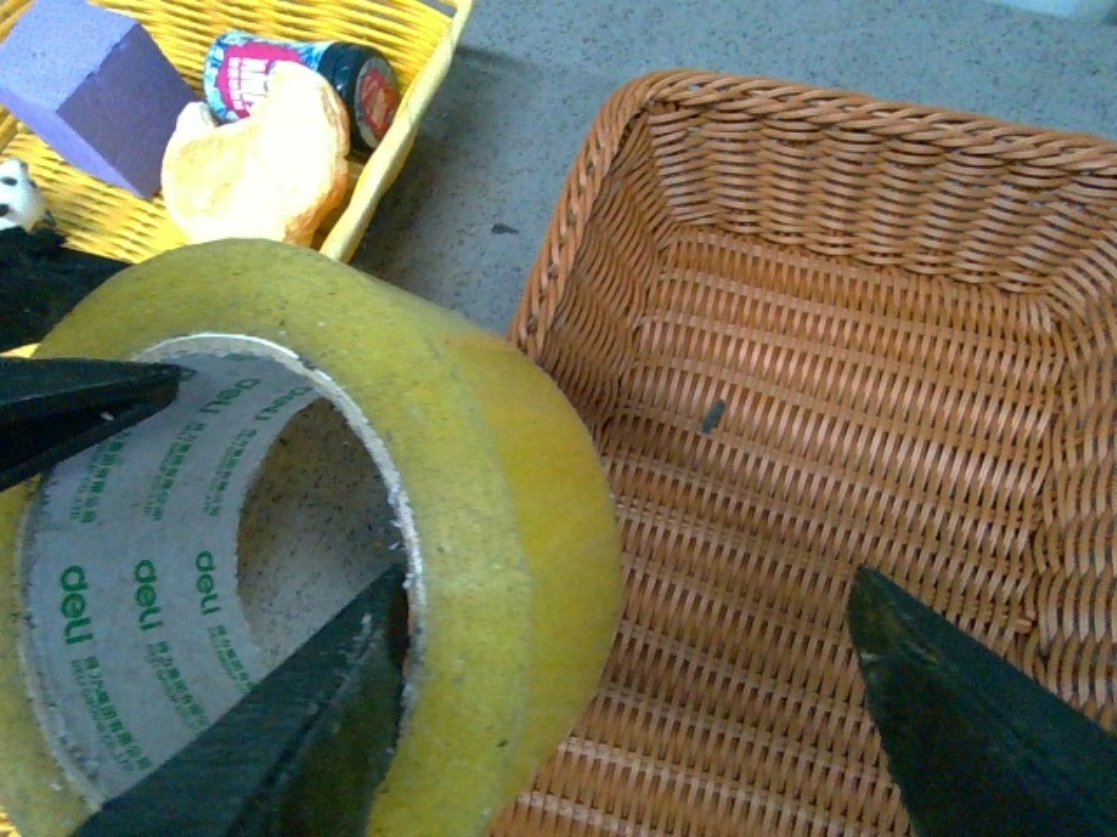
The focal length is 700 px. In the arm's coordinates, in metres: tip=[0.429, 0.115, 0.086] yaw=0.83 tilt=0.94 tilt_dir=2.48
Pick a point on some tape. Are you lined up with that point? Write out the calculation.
Tape: pixel (149, 649)
Going straight down, the gripper lands at: (616, 600)
Error right in the image ≈ -0.093 m
Error up in the image ≈ -0.006 m
Image right, in the arm's axes = (cos(yaw), sin(yaw)) = (cos(0.83), sin(0.83)) = (0.675, 0.738)
Image up, in the arm's axes = (-sin(yaw), cos(yaw)) = (-0.738, 0.675)
Move = error right × image right + error up × image up = -0.093 × (0.675, 0.738) + (-0.006) × (-0.738, 0.675) = (-0.058, -0.073) m
Target = tip + move = (0.429, 0.115) + (-0.058, -0.073) = (0.371, 0.042) m
Distance to move = √((-0.058)² + (-0.073)²) = 0.093 m
Lined up (within 0.02 m)? 0.093 ≥ 0.02, so no
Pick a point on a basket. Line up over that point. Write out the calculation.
Basket: pixel (821, 313)
Going straight down, the gripper lands at: (616, 600)
Error right in the image ≈ 0.086 m
Error up in the image ≈ 0.143 m
Image right, in the arm's axes = (cos(yaw), sin(yaw)) = (cos(0.83), sin(0.83)) = (0.675, 0.738)
Image up, in the arm's axes = (-sin(yaw), cos(yaw)) = (-0.738, 0.675)
Move = error right × image right + error up × image up = 0.086 × (0.675, 0.738) + 0.143 × (-0.738, 0.675) = (-0.047, 0.160) m
Target = tip + move = (0.429, 0.115) + (-0.047, 0.160) = (0.382, 0.275) m
Distance to move = √((-0.047)² + 0.160²) = 0.167 m
Lined up before the move (within 0.02 m)? 0.167 ≥ 0.02, so no
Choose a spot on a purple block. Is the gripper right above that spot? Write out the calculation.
Purple block: pixel (88, 77)
Going straight down, the gripper lands at: (616, 600)
Error right in the image ≈ -0.226 m
Error up in the image ≈ 0.239 m
Image right, in the arm's axes = (cos(yaw), sin(yaw)) = (cos(0.83), sin(0.83)) = (0.675, 0.738)
Image up, in the arm's axes = (-sin(yaw), cos(yaw)) = (-0.738, 0.675)
Move = error right × image right + error up × image up = -0.226 × (0.675, 0.738) + 0.239 × (-0.738, 0.675) = (-0.329, -0.005) m
Target = tip + move = (0.429, 0.115) + (-0.329, -0.005) = (0.100, 0.110) m
Distance to move = √((-0.329)² + (-0.005)²) = 0.329 m
Lined up (within 0.02 m)? 0.329 ≥ 0.02, so no
